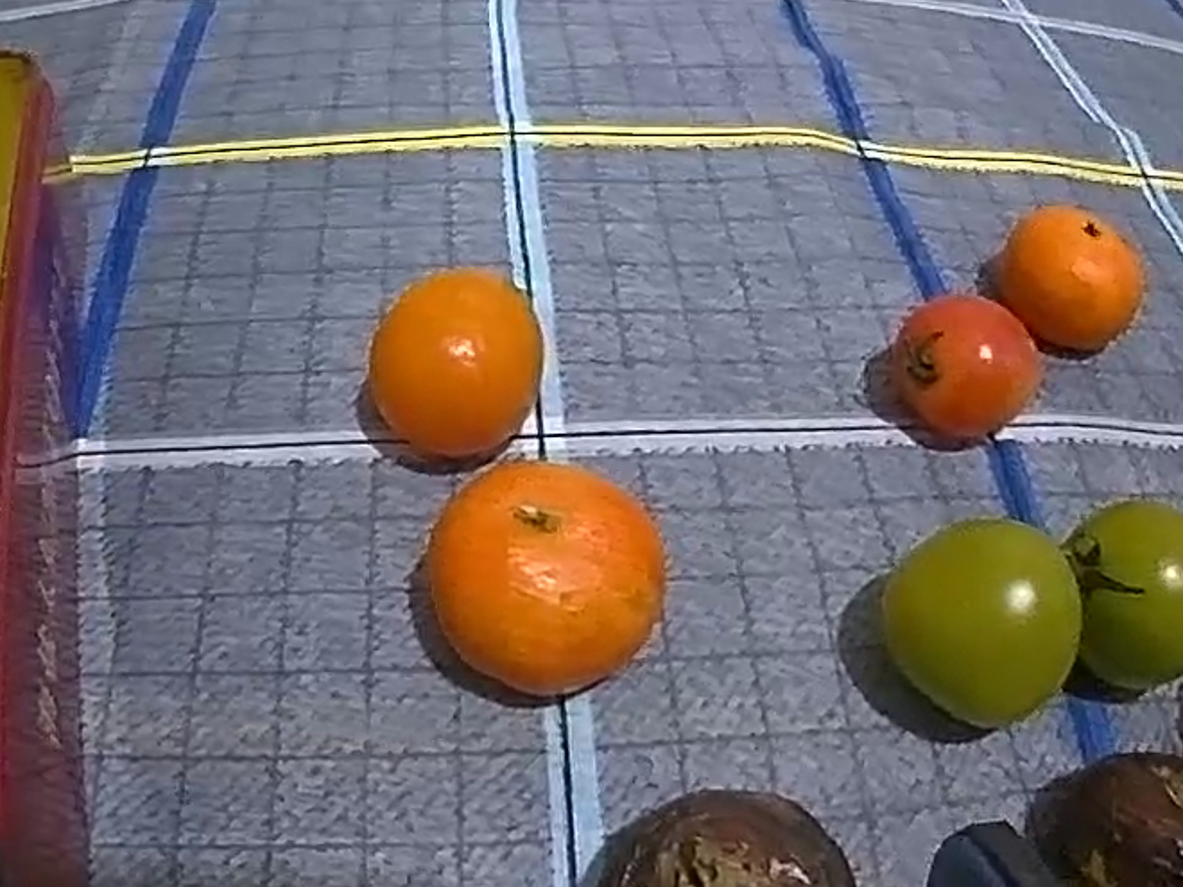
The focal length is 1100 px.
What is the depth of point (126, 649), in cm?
20.1
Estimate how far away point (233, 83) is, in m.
0.319
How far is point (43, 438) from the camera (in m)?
0.196
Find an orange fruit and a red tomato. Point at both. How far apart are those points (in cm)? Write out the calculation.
Orange fruit: at (545, 565), depth ≈ 17.6 cm
Red tomato: at (963, 364), depth ≈ 21.3 cm
Gap across the image ≈ 10.0 cm
Depth gap = 21.3 - 17.6 = 3.7 cm
Total distance = √(gap across the image² + depth gap²) = √(10.0² + 3.7²) = 10.7 cm
